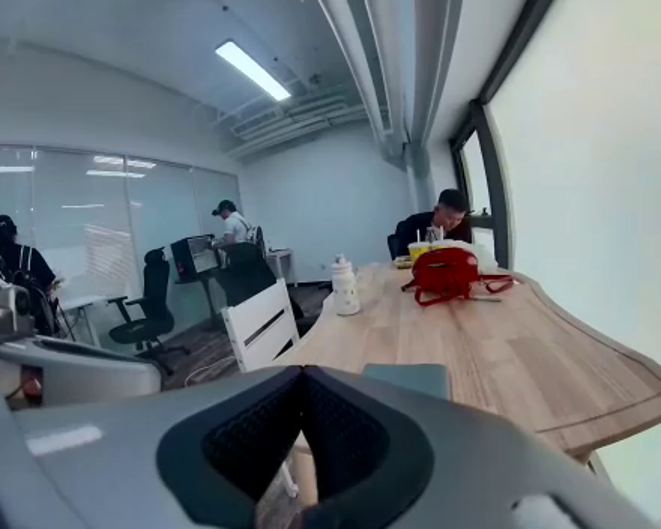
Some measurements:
What's the depth to point column 475, row 283?
1: 76 centimetres
2: 138 centimetres
1

What's the depth to point column 353, row 95?
1: 597 centimetres
2: 296 centimetres
2

What's the depth to point column 496, row 367?
1: 17 centimetres
2: 34 centimetres
2

What's the depth to point column 352, row 217?
1: 363 centimetres
2: 685 centimetres
1

What's the depth to point column 466, row 86?
1: 109 centimetres
2: 197 centimetres
3: 61 centimetres
1

